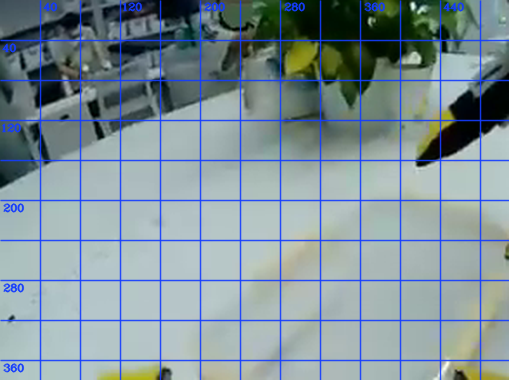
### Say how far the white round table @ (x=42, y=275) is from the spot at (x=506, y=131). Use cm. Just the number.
70.7

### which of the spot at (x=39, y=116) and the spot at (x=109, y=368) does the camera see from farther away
spot at (x=39, y=116)

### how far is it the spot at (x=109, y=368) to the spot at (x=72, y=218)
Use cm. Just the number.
32.2

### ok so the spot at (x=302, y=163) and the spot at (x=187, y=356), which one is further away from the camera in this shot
spot at (x=302, y=163)

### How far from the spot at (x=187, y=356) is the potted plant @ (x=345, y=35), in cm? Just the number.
44.7

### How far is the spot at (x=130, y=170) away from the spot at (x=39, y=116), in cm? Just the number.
230.9

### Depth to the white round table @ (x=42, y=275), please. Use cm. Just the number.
36.7

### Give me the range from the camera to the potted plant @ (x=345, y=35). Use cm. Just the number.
47.4

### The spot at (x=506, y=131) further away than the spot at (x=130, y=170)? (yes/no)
No.

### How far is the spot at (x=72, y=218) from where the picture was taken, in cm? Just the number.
49.7

